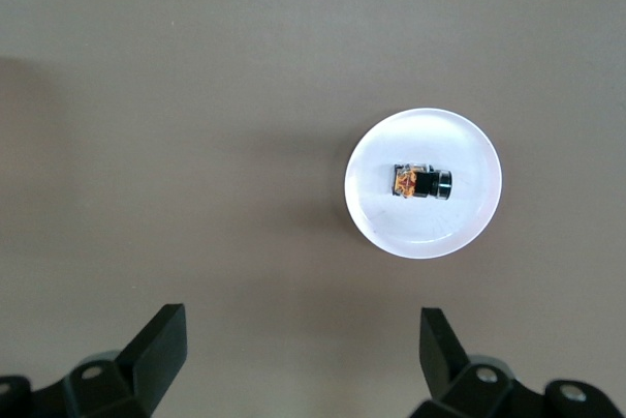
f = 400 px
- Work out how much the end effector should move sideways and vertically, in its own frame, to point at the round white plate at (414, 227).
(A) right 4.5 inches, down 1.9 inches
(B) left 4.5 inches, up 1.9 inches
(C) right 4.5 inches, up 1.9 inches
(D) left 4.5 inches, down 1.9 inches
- (A)
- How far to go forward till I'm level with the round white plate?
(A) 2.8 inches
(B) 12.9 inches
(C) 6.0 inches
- (B)
